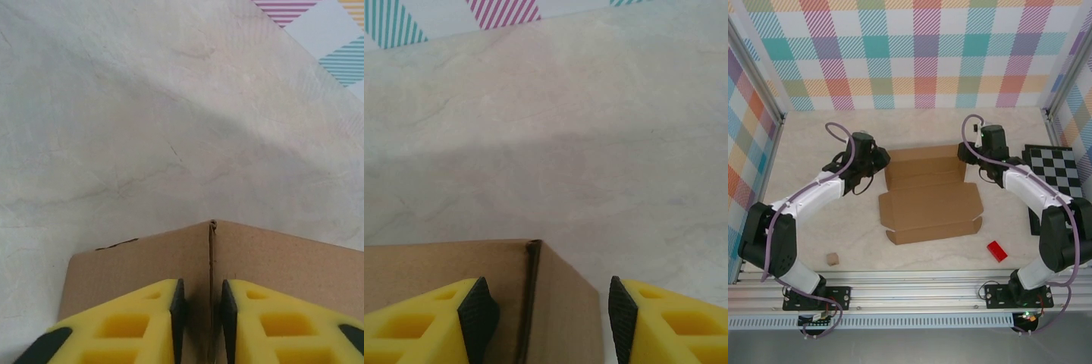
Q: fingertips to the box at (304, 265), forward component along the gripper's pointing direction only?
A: 3.1 centimetres
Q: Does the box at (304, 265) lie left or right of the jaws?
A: right
